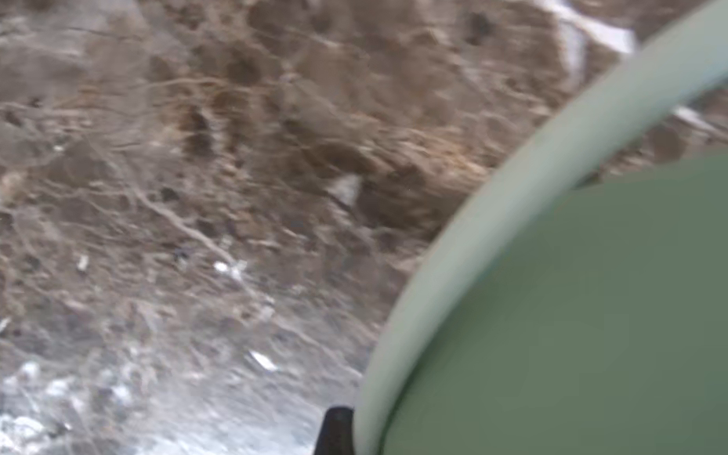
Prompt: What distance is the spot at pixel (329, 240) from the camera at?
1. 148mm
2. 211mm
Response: 1.

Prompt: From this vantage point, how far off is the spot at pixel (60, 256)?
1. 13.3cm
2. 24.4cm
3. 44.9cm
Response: 1.

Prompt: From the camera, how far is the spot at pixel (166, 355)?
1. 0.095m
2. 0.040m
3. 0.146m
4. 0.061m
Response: 3.

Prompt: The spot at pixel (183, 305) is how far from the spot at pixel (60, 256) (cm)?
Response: 3.2cm

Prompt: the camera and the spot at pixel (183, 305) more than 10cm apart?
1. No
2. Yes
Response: 2.

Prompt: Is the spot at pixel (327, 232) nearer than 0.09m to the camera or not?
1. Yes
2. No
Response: 2.

